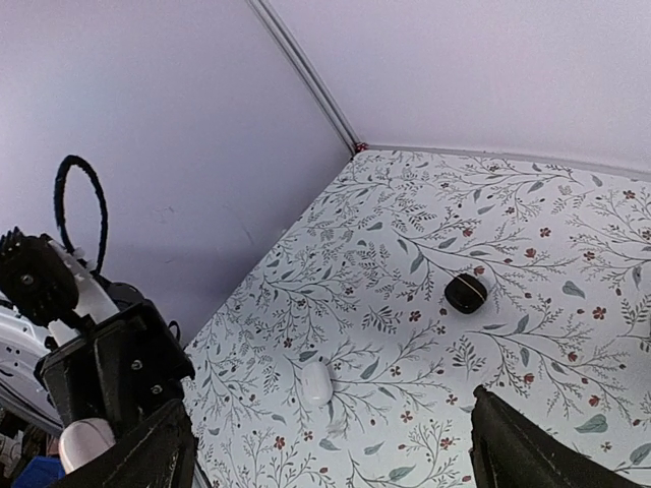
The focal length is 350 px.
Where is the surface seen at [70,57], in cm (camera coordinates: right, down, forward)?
(-48.2, -34.7, 46.3)

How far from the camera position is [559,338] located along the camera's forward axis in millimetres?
310

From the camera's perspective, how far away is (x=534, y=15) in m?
0.332

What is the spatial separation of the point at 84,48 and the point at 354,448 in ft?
2.594

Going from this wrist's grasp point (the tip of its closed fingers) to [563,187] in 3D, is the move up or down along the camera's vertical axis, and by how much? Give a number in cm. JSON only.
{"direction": "up", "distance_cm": 13.3}

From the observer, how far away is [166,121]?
616mm

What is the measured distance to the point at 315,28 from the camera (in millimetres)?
631

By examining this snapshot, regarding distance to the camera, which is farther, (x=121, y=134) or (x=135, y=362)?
(x=121, y=134)

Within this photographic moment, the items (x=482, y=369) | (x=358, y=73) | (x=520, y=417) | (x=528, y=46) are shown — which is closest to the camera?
(x=520, y=417)

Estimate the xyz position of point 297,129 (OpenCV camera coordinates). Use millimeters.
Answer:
(-70, -269, 801)

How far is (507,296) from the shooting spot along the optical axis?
0.383 meters

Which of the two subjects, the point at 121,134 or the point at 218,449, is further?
the point at 121,134

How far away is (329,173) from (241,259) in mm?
312

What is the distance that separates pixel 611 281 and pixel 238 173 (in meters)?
0.708

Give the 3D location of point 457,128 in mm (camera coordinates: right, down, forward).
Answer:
(247, -215, 604)

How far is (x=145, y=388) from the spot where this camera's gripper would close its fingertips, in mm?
135

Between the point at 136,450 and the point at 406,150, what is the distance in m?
0.746

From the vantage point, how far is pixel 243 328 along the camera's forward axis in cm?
61.1

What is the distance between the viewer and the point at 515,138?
0.521m

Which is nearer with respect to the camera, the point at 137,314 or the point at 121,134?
the point at 137,314

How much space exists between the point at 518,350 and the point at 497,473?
30.9cm

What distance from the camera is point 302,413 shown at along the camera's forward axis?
1.397 feet

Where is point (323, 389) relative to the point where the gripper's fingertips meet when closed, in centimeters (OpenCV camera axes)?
(-0.5, 13.6, 32.2)

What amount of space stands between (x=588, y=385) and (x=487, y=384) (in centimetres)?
11.2

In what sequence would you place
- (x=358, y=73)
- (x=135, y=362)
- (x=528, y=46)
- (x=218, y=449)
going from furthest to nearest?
(x=358, y=73) > (x=218, y=449) > (x=528, y=46) > (x=135, y=362)

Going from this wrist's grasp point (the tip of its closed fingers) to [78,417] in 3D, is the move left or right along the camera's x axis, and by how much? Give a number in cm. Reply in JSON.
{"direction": "left", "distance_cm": 12.6}

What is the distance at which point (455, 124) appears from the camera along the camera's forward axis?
60.2cm
